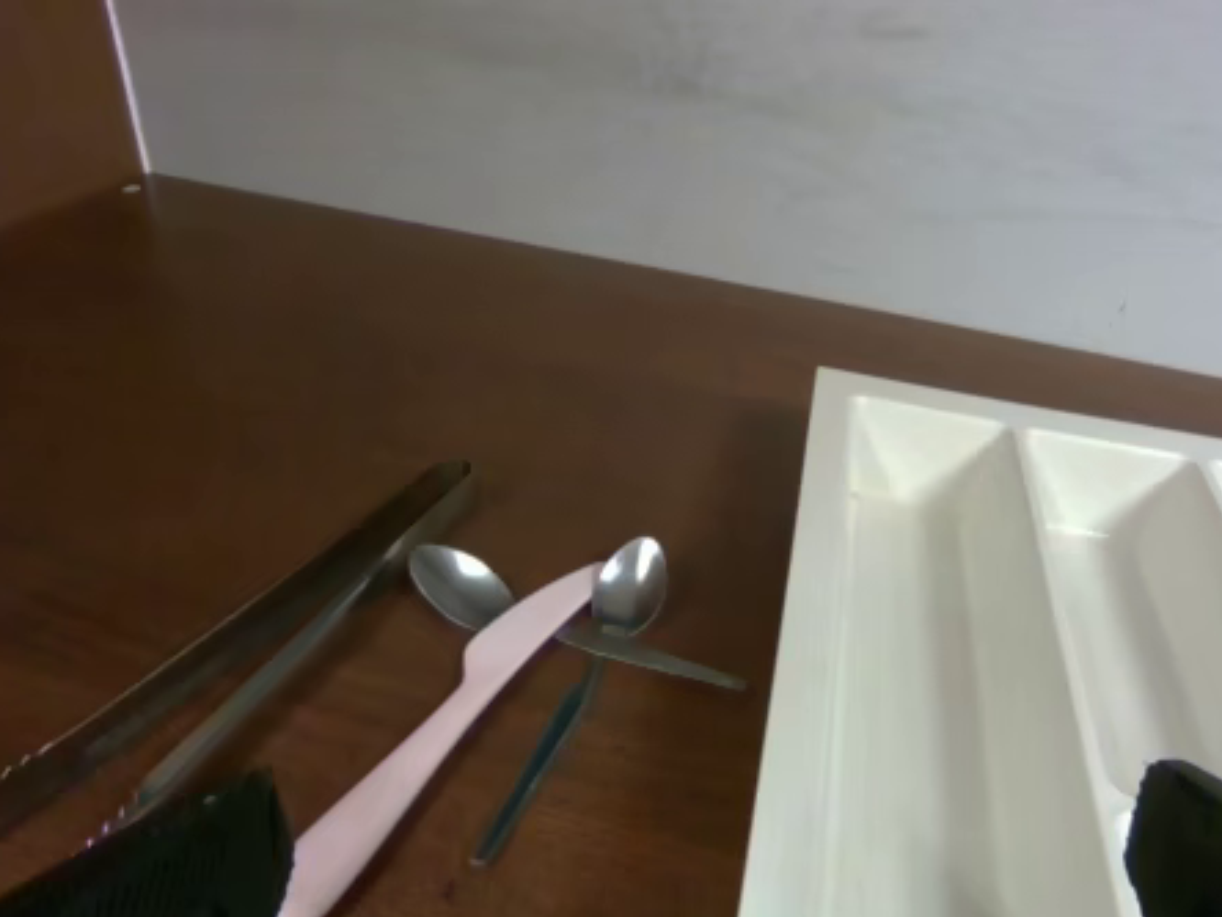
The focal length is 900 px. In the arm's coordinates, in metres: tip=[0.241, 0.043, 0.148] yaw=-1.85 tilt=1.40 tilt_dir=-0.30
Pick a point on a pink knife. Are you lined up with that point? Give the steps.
Pink knife: pixel (337, 844)
Where the gripper would land if it went straight down: below the image
Gap right in the image ~ -0.089 m
Gap up in the image ~ 0.088 m
Image right, in the arm's axes = (cos(yaw), sin(yaw)) = (cos(-1.85), sin(-1.85)) = (-0.276, -0.961)
Image up, in the arm's axes = (-sin(yaw), cos(yaw)) = (0.961, -0.276)
Move = gap right * image right + gap up * image up = -0.089 * (-0.276, -0.961) + 0.088 * (0.961, -0.276) = (0.109, 0.061) m
Goal = tip + move = (0.241, 0.043) + (0.109, 0.061) = (0.350, 0.104) m
Distance to move = sqrt(0.109**2 + 0.061**2) = 0.125 m
Lined up (within 0.02 m)? 0.125 >= 0.02, so no
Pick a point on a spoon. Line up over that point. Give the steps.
Spoon: pixel (631, 587)
Where the gripper would land if it went straight down: below the image
Gap right in the image ~ -0.014 m
Gap up in the image ~ 0.191 m
Image right, in the arm's axes = (cos(yaw), sin(yaw)) = (cos(-1.85), sin(-1.85)) = (-0.276, -0.961)
Image up, in the arm's axes = (-sin(yaw), cos(yaw)) = (0.961, -0.276)
Move = gap right * image right + gap up * image up = -0.014 * (-0.276, -0.961) + 0.191 * (0.961, -0.276) = (0.187, -0.039) m
Goal = tip + move = (0.241, 0.043) + (0.187, -0.039) = (0.428, 0.004) m
Distance to move = sqrt(0.187**2 + (-0.039)**2) = 0.191 m
Lined up to begin with (within 0.02 m)? 0.191 >= 0.02, so no
